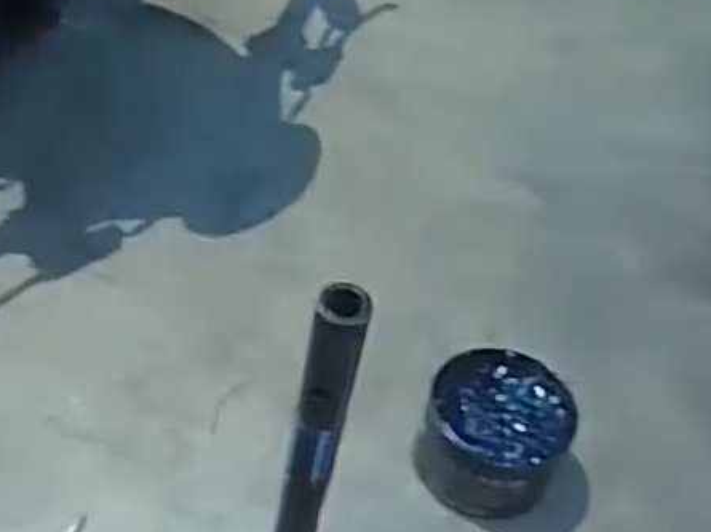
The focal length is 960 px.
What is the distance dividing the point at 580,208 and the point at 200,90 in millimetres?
514

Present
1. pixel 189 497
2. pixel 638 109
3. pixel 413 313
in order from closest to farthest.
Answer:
pixel 189 497
pixel 413 313
pixel 638 109

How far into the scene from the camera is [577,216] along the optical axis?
125.6cm

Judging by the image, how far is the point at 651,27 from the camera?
1494 millimetres

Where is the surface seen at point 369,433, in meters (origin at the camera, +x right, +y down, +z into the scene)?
(0.013, 0.160, 0.904)

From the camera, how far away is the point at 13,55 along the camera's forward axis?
1324 millimetres

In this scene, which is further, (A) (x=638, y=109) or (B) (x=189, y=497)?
(A) (x=638, y=109)

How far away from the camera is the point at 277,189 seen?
115.7 centimetres

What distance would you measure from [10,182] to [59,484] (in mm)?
425

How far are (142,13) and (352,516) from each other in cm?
86.3

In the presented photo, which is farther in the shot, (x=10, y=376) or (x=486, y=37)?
(x=486, y=37)

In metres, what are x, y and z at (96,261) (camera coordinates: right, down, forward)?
(-0.285, -0.005, 1.036)

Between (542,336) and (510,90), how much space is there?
452mm

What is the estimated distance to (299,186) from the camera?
1.167 metres

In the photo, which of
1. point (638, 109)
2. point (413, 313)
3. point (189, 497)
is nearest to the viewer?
point (189, 497)

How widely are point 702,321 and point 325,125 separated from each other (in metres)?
0.507

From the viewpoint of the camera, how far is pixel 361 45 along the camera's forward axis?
140.0cm

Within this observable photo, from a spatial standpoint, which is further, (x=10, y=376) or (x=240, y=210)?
(x=240, y=210)

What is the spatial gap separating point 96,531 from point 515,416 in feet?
1.259

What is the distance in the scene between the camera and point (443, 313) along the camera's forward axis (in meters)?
1.043

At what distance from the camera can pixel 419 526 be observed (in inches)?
33.36

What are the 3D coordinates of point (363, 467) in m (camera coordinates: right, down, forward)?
(0.007, 0.190, 0.890)

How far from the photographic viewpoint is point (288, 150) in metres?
1.210
